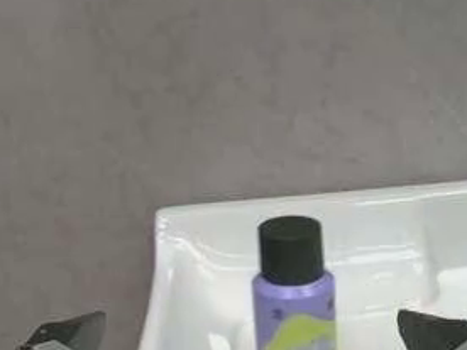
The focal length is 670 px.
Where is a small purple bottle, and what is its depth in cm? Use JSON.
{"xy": [293, 286], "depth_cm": 34.5}
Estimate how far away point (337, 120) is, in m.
0.539
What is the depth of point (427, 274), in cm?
51.9
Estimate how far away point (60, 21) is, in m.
0.514
